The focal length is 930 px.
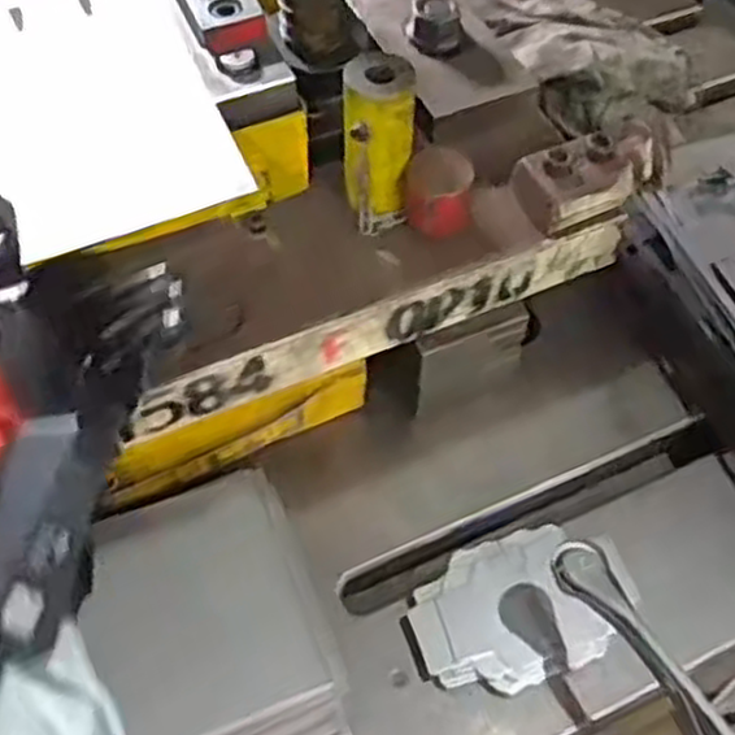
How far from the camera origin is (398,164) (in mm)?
525

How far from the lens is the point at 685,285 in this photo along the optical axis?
634mm

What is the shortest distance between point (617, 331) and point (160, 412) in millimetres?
336

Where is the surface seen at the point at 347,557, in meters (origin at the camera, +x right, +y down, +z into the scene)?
(-0.011, 0.114, 0.608)

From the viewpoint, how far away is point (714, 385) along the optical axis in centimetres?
62.9

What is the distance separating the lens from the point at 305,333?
0.523 meters

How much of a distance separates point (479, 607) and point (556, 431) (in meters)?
0.135

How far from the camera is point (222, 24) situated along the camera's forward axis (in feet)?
1.690

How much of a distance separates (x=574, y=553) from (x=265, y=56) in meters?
0.319

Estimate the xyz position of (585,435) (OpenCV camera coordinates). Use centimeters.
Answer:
(14.6, 4.1, 62.7)

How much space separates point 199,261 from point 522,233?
19.5cm

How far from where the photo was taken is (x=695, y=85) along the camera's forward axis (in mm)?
834

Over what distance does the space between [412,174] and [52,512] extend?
30.7 cm

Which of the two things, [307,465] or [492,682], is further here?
[307,465]

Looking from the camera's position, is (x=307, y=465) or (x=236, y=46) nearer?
(x=236, y=46)

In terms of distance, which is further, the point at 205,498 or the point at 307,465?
the point at 307,465

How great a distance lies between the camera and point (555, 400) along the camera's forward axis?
640mm

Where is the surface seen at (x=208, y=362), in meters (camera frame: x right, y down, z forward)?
(-0.086, -0.006, 0.516)

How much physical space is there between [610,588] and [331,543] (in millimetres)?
193

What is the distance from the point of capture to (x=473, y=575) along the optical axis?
0.566m

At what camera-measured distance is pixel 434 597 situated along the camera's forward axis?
1.832 ft
